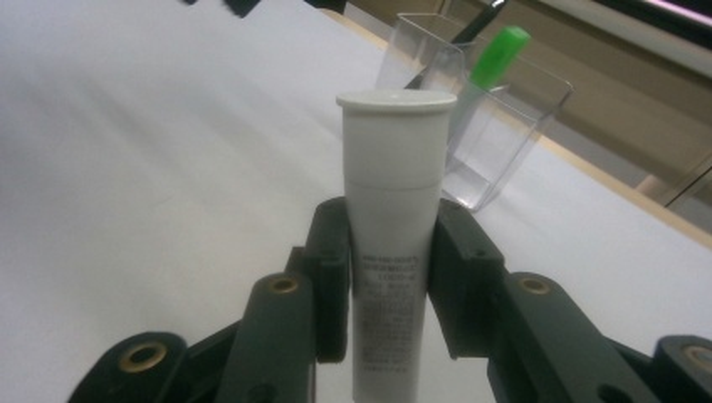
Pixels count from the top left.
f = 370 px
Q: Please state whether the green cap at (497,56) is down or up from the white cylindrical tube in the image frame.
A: Up
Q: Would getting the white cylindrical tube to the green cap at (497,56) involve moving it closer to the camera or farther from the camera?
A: Farther
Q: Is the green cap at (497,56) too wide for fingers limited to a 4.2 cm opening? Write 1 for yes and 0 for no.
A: 0
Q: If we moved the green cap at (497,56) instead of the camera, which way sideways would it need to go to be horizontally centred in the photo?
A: Left
